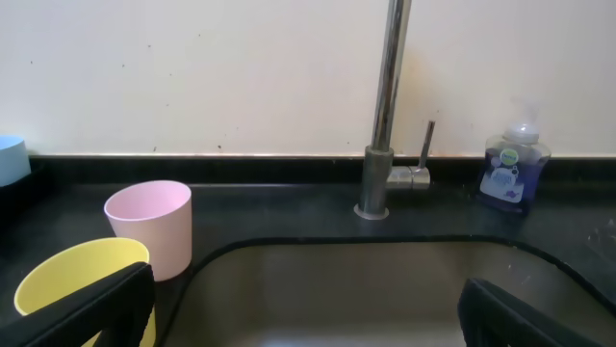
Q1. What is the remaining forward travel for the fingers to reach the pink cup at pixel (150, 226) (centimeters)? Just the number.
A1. 15.0

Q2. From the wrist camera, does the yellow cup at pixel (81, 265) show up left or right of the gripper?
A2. left

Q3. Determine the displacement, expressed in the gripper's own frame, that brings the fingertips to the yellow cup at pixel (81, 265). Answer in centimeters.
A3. left: 17.7 / down: 10.2 / forward: 10.4

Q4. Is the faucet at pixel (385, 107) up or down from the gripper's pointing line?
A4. down

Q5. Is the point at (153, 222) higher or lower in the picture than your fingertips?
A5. higher

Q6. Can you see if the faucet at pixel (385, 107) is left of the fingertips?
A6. no

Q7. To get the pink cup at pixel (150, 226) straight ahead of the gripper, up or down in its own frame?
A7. down

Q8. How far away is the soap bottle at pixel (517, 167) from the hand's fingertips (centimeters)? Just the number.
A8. 44.3

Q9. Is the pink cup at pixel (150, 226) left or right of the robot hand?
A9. left

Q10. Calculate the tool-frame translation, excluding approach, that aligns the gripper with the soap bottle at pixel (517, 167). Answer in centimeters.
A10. right: 28.4 / down: 11.9

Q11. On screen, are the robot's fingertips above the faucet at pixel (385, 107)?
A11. no

